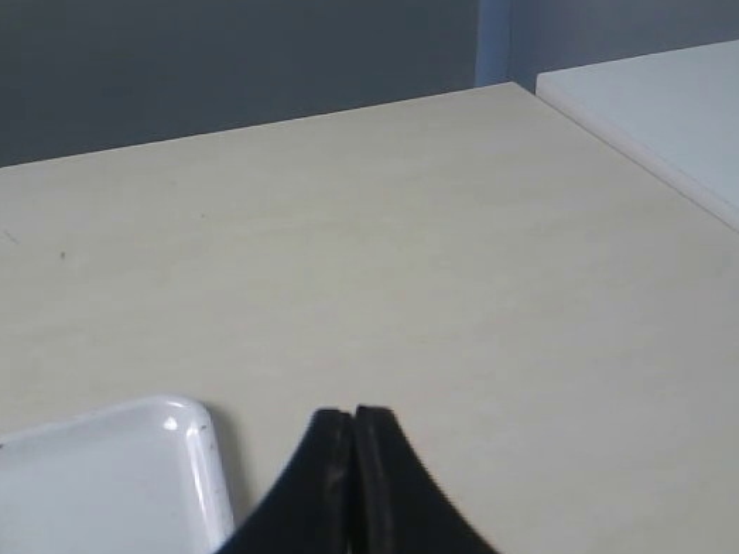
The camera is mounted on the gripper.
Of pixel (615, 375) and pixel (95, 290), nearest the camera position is pixel (615, 375).
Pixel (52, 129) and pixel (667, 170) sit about 619 mm from each other.
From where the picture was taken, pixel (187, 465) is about 336 mm away.
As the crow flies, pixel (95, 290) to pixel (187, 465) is 177 mm.
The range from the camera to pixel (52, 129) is 759 mm.
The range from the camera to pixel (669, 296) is 424 mm.
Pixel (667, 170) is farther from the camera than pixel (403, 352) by 142 mm.
